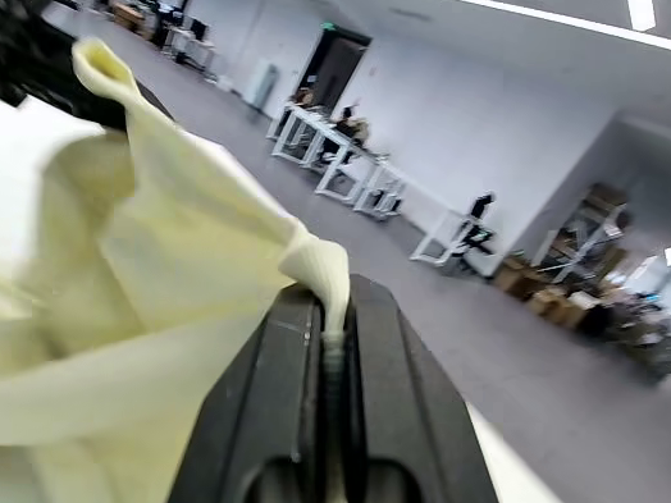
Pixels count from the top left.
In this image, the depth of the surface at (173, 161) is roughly 5.5 inches.
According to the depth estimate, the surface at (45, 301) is 8.1 inches from the camera.
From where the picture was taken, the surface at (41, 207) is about 7.9 inches away.
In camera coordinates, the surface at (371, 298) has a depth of 3.1 inches.
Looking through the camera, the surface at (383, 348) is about 2.5 inches away.
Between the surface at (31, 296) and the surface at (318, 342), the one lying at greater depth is the surface at (31, 296).
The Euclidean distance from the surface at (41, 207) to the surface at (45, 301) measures 1.9 inches.
